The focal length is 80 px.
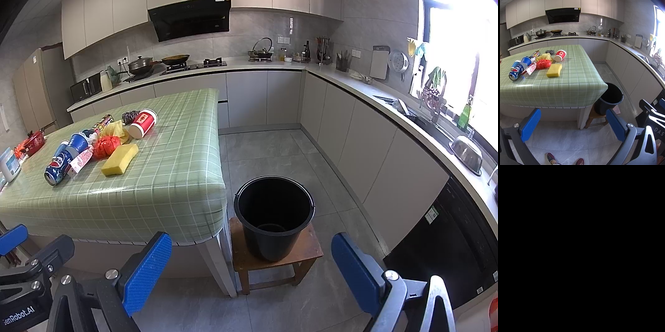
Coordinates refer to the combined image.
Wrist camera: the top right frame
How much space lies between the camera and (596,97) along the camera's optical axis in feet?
1.17

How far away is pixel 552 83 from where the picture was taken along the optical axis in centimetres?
29.9

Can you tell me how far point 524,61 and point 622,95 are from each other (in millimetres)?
683

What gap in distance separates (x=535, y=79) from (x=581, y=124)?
62.6cm

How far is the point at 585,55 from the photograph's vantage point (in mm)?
536

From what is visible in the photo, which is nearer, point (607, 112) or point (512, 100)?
point (607, 112)

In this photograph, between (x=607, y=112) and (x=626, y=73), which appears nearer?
(x=607, y=112)

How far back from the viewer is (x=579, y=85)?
0.31 meters

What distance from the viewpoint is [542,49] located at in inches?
25.62

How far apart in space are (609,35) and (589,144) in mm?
2371

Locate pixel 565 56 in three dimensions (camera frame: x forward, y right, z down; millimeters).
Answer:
(511, -111, -183)

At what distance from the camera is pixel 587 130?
848 millimetres

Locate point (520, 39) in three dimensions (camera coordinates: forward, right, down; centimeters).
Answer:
(128.6, -152.8, -116.5)

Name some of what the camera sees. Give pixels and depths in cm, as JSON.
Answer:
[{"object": "green-checked table", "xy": [549, 87], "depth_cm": 29.3}]

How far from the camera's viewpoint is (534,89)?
282mm

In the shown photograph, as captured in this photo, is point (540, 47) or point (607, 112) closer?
point (607, 112)

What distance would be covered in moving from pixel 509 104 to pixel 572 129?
767 millimetres

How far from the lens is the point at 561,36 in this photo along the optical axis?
1.48m
